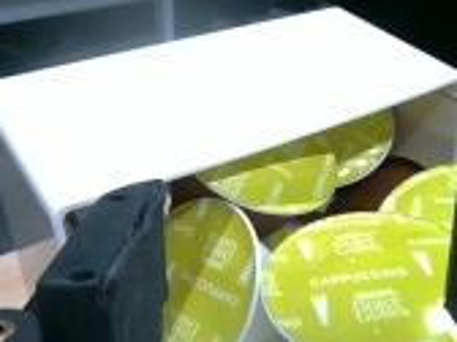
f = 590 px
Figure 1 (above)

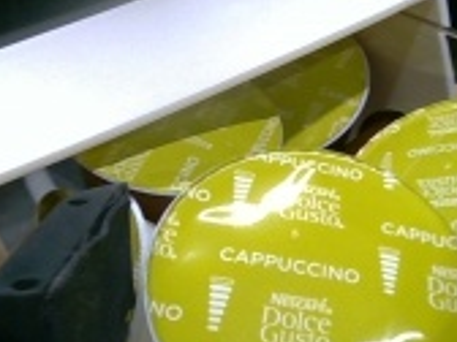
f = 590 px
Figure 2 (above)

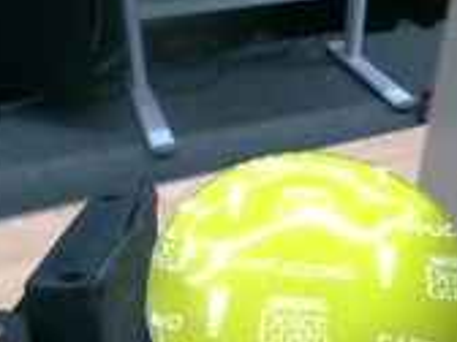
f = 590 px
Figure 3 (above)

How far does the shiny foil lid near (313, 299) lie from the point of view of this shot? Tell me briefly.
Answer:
Close to 8.4 cm.
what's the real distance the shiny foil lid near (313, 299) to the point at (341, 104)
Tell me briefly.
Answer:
Straight line: 176.6 cm.
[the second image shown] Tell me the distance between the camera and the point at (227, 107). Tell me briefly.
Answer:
The depth is 14.5 cm.
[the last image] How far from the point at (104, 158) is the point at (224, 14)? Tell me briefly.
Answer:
Approximately 78.3 cm.
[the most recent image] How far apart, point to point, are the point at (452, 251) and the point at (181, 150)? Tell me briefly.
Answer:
About 152.6 cm, straight-line.
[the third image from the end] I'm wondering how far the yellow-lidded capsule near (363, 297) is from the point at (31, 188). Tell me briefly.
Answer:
It comes to 7.9 cm.
